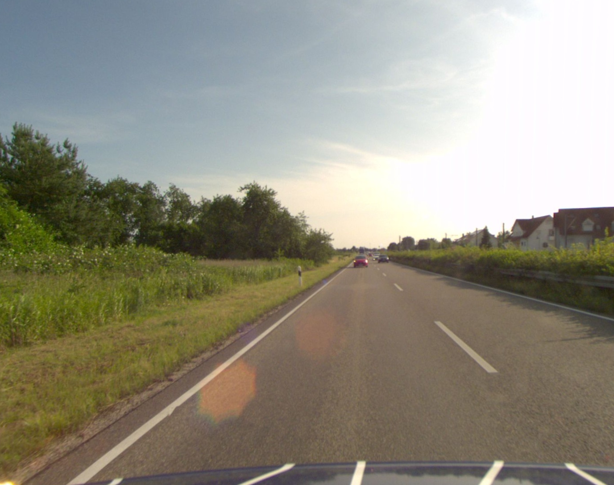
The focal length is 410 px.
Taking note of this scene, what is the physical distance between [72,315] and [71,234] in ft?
68.4

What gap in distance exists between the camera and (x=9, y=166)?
28.5m

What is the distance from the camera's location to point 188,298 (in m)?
18.2

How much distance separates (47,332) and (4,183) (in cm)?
2175

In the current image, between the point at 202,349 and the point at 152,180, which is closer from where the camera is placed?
the point at 202,349

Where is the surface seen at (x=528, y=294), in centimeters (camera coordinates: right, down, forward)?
(769, 180, 1302)

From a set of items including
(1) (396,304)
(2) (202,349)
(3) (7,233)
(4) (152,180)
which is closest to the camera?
(2) (202,349)

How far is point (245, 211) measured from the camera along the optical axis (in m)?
55.7

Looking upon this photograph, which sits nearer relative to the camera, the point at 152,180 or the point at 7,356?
the point at 7,356

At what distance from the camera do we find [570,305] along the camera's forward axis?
10.0 metres

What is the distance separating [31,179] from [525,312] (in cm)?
3083

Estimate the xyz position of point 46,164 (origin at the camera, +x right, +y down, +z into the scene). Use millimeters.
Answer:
(-16451, -4935, 29090)

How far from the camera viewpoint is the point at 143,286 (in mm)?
16719

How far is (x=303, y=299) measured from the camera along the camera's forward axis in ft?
51.8

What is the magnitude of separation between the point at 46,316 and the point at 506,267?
15.9 m

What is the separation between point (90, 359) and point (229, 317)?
4.38 metres

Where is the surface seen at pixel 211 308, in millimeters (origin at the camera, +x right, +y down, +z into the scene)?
(-3068, 2213, 14103)

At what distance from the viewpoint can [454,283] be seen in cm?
2004

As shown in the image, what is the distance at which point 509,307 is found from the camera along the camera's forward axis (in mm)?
10981

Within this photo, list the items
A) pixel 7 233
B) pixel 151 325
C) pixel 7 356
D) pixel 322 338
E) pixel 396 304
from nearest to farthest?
1. pixel 322 338
2. pixel 7 356
3. pixel 151 325
4. pixel 396 304
5. pixel 7 233

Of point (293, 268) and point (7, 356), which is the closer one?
point (7, 356)

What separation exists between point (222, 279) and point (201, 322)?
10264 millimetres

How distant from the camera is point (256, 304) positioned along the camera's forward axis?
14.3m
